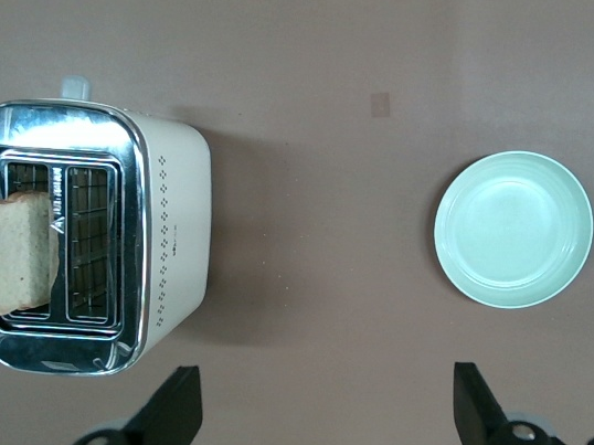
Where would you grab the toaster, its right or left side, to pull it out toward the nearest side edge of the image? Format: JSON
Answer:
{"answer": "left"}
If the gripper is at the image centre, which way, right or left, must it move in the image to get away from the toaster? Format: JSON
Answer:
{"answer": "right"}
